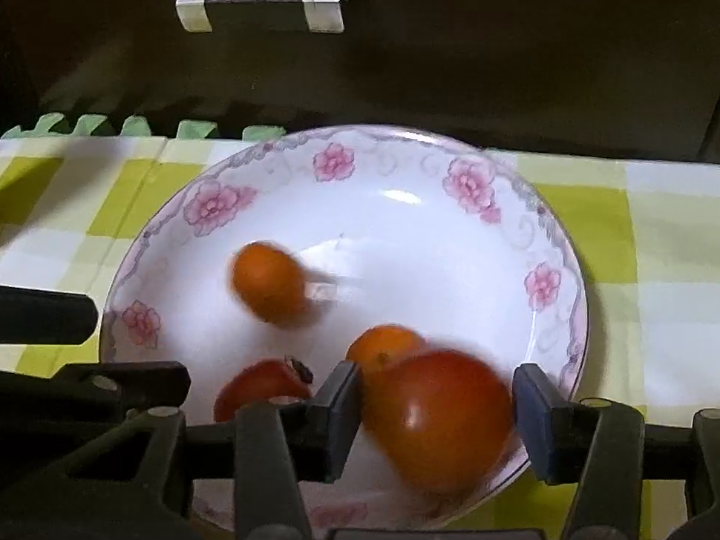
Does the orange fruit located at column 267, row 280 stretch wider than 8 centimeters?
no

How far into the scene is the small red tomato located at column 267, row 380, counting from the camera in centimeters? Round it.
16 centimeters

